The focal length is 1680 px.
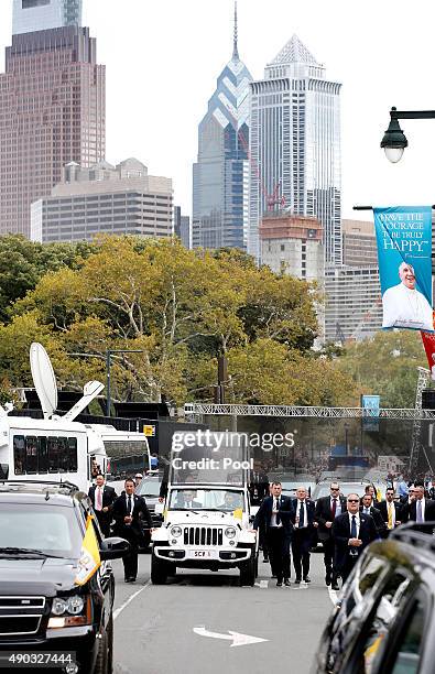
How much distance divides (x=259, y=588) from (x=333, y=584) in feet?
5.57

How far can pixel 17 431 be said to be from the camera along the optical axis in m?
44.2

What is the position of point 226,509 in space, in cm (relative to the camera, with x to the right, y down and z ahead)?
(14, 280, 2728)

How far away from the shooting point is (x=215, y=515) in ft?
88.3

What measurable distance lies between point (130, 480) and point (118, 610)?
690 cm

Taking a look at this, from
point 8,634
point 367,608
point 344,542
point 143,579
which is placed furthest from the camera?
point 143,579

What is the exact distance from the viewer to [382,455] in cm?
5550

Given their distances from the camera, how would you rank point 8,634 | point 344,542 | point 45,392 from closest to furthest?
point 8,634 < point 344,542 < point 45,392

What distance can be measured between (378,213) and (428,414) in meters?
45.4

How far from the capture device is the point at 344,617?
22.6 ft

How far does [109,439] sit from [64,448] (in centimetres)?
752

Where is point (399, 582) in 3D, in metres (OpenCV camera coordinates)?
(0.63, 0.85, 5.80)

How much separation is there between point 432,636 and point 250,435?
3959 centimetres

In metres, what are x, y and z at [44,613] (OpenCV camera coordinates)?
(-1.16, 1.86, 11.29)

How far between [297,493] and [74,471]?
890 inches

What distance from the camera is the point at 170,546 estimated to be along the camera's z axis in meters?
26.2

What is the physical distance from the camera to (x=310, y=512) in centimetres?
2748

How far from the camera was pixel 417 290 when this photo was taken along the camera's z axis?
24188 millimetres

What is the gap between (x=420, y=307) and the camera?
962 inches

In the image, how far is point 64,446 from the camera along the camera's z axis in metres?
48.8

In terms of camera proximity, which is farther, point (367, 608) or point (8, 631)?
point (8, 631)

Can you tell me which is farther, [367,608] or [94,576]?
[94,576]

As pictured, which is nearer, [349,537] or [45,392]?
[349,537]
